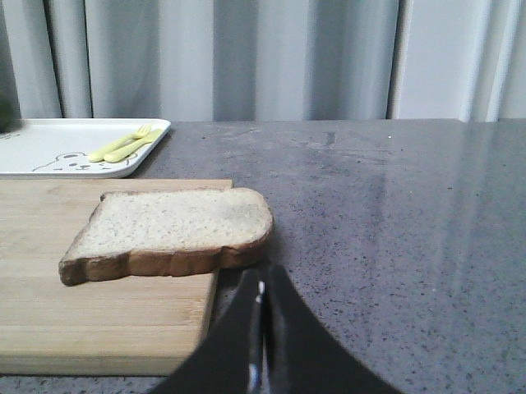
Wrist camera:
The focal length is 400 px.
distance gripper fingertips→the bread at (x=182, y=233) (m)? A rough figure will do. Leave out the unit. 0.18
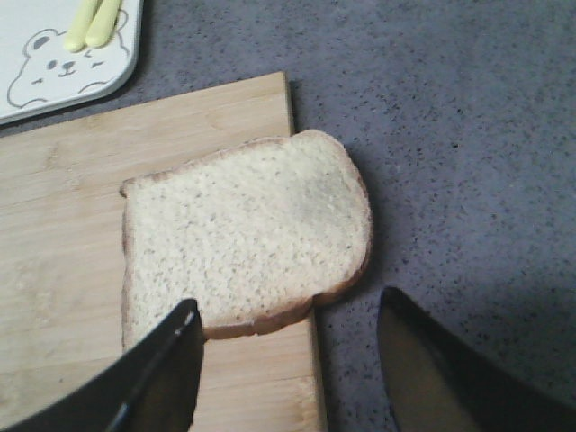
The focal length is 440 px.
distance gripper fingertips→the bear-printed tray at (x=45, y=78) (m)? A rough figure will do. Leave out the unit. 0.37
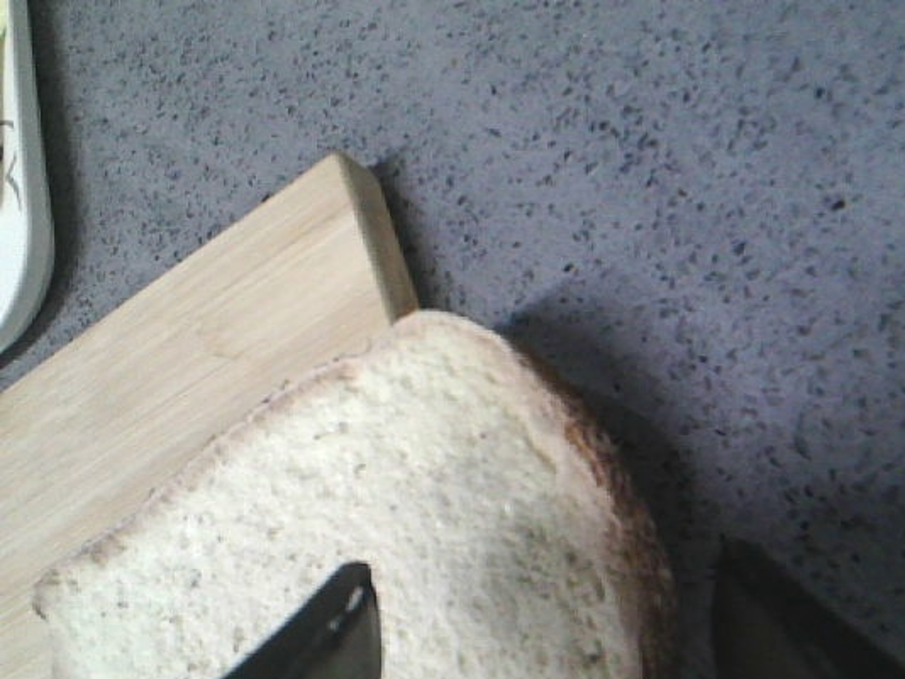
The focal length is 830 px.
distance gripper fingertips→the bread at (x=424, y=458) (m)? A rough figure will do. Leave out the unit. 0.05
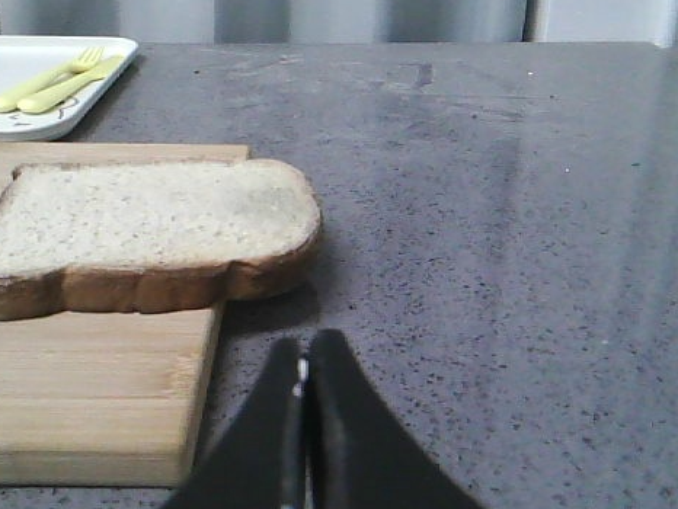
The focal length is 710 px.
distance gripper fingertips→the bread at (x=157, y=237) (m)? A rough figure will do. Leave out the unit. 0.17
